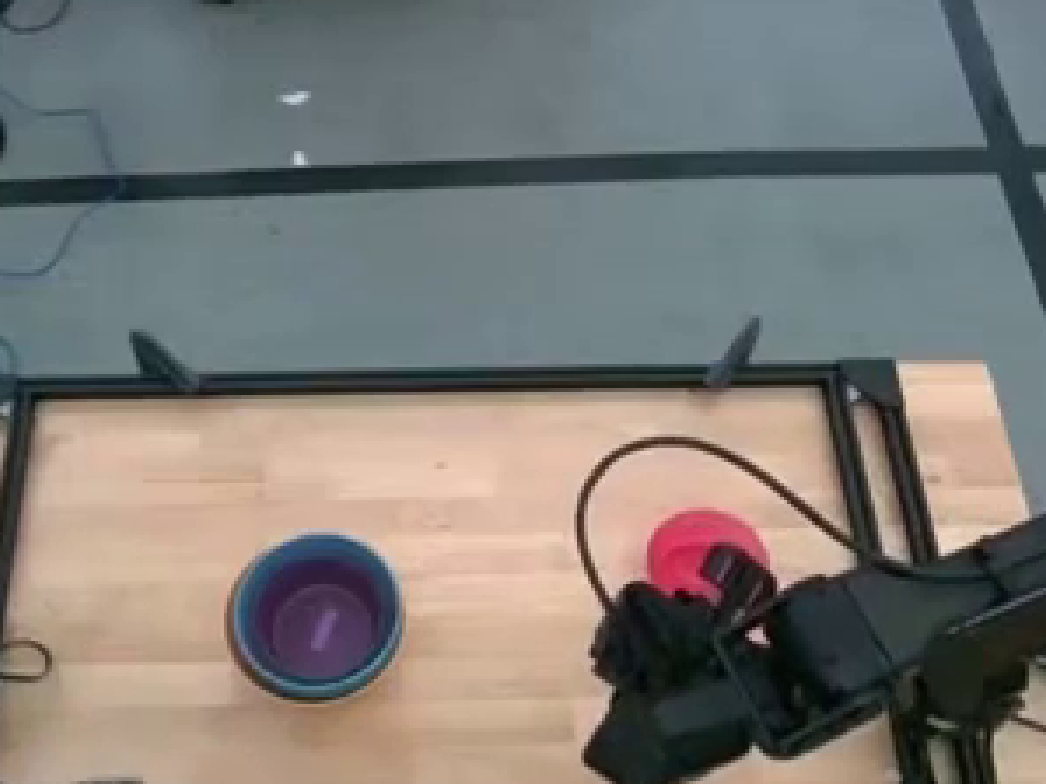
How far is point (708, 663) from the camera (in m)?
0.708
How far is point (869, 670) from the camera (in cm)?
58.8
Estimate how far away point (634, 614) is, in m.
0.723
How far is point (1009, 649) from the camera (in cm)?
84.2
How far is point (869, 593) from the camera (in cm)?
61.0
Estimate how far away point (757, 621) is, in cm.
63.8
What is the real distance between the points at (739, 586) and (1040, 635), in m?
0.233
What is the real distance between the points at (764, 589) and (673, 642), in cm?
9.7
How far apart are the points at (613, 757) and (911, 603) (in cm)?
22.2
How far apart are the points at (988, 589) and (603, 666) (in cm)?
22.8
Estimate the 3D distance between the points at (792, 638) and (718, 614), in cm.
16.2
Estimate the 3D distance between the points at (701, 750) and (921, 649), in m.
0.130
